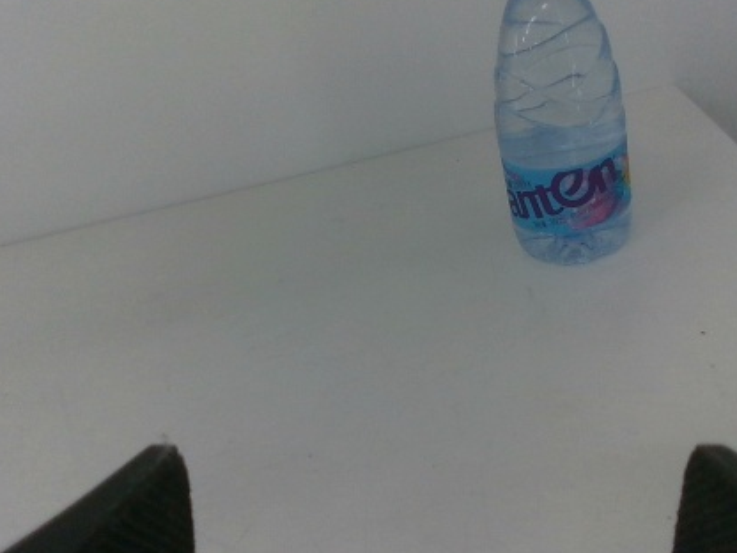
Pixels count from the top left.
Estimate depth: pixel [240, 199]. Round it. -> 62 cm.
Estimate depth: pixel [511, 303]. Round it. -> 42 cm.
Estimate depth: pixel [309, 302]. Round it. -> 47 cm.
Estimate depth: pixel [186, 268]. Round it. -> 54 cm.
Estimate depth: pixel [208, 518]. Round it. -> 34 cm.
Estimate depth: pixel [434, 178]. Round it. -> 57 cm.
